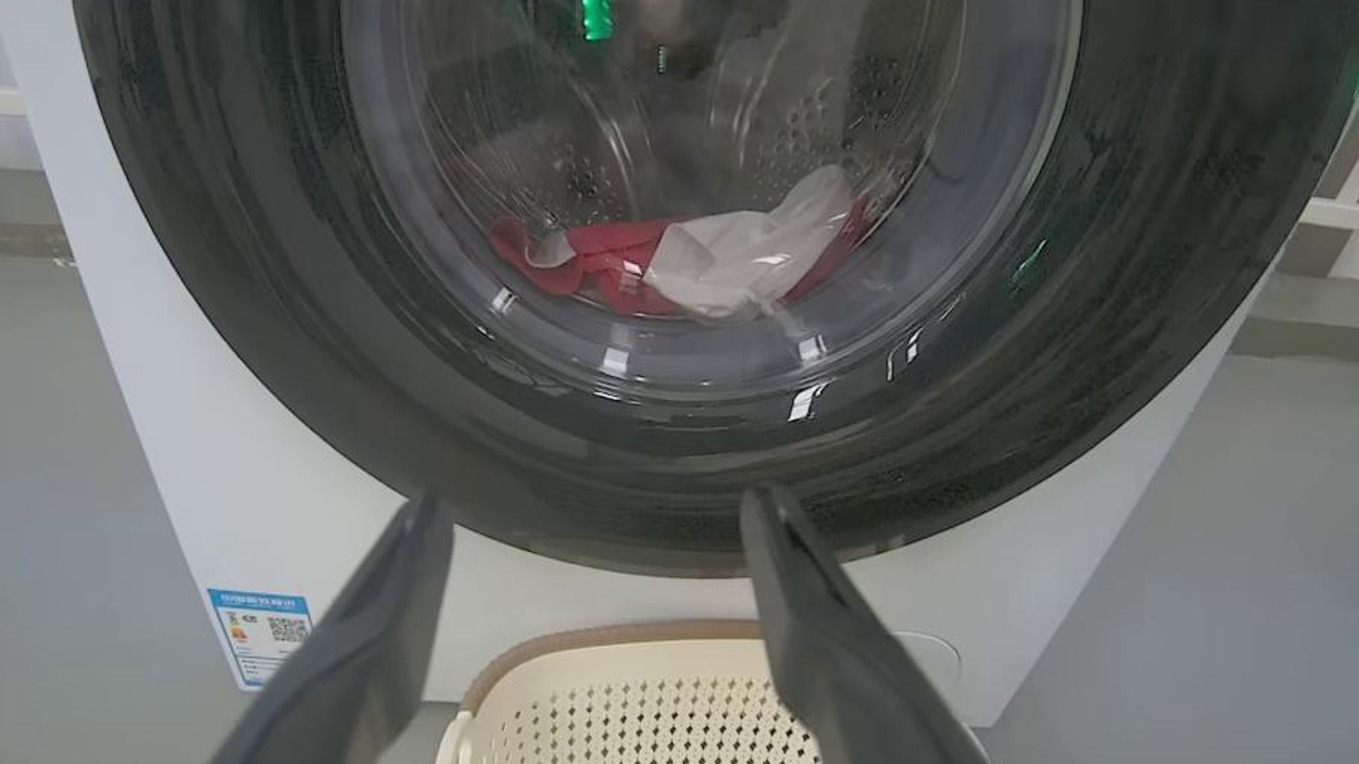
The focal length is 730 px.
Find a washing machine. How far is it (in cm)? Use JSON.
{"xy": [630, 188], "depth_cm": 41.5}
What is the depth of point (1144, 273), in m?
0.294
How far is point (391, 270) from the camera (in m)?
0.337
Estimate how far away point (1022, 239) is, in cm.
31.6
